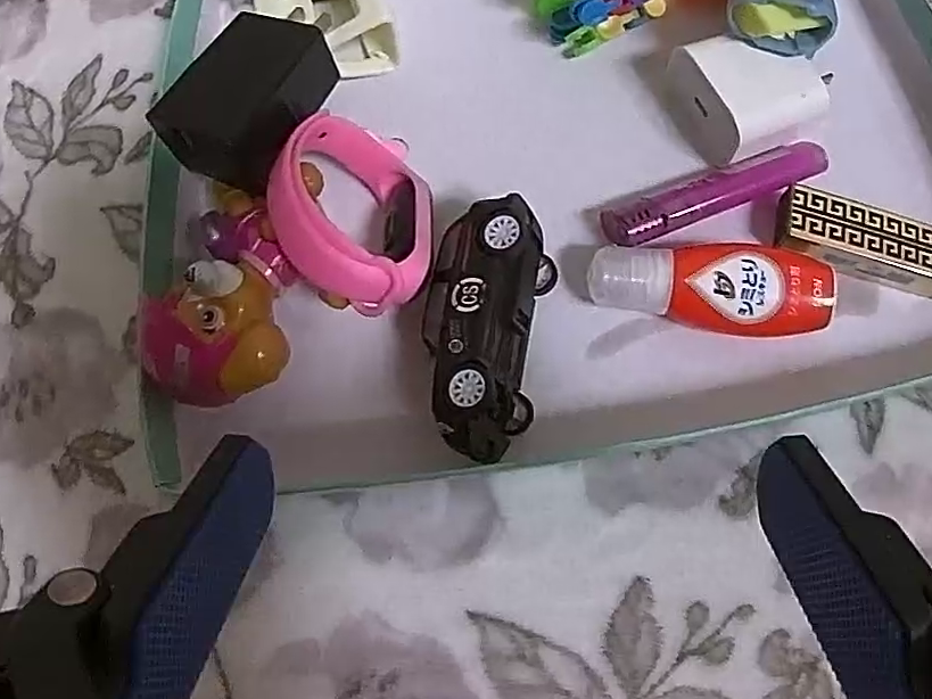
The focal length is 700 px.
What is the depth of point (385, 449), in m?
0.20
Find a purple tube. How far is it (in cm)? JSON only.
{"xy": [714, 192], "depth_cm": 21.5}
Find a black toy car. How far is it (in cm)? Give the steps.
Location: (483, 303)
Edge pixels: (463, 454), (506, 195)
Span in pixels = sqrt((506 - 463)^2 + (454 - 195)^2) = 263 px
Physical span: about 7.2 cm
Depth = focal length * physical span / span in pixels = 700 * 7.2 / 263 = 19.2 cm
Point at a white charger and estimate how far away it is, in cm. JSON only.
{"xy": [736, 96], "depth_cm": 21.4}
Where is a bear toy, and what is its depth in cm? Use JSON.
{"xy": [213, 331], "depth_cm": 17.3}
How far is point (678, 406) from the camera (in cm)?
20.4
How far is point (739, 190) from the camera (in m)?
0.22
